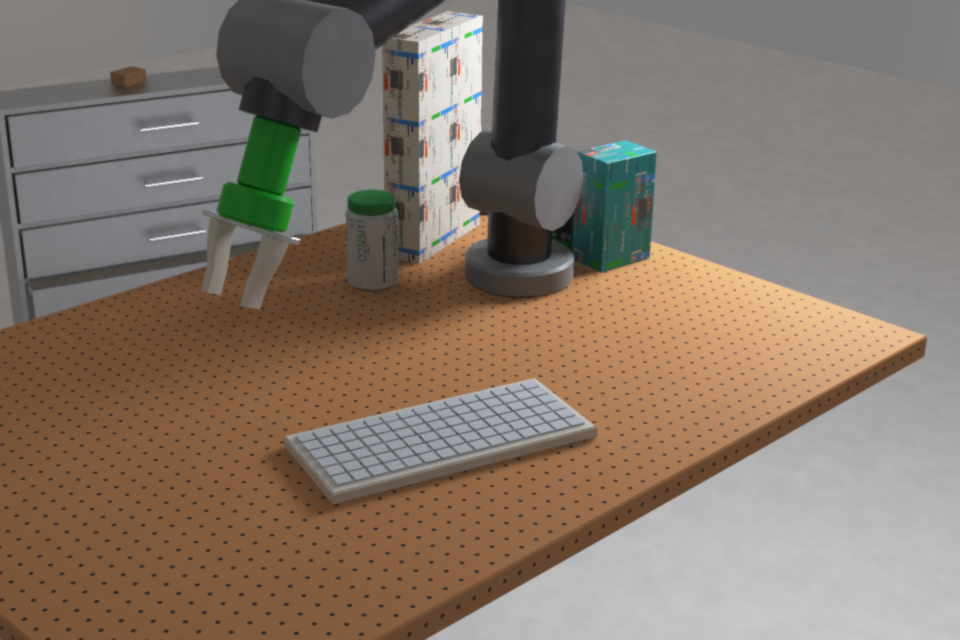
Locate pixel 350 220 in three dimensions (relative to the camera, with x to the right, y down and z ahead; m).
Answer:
(-0.164, -0.126, 1.882)

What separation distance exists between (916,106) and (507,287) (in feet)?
15.431

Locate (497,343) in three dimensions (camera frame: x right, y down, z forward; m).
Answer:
(0.021, 0.028, 1.779)

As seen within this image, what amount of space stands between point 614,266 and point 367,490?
26.07 inches

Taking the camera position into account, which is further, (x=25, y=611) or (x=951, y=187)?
(x=951, y=187)

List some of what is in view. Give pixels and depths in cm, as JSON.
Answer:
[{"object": "jar", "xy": [372, 240], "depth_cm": 188.1}]

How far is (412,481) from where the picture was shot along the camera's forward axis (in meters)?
1.472

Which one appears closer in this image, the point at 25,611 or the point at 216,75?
the point at 25,611

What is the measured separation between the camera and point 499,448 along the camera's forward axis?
4.974ft

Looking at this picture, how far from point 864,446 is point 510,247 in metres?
1.867

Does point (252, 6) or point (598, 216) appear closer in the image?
point (252, 6)

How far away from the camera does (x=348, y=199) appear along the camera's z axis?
74.24 inches

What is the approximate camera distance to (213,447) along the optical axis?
5.049 ft

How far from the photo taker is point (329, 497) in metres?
1.442

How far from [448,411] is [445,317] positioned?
0.928 ft

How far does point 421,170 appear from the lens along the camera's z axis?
1.955 meters

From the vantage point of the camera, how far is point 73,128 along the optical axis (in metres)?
3.524

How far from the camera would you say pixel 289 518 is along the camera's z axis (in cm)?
141.5
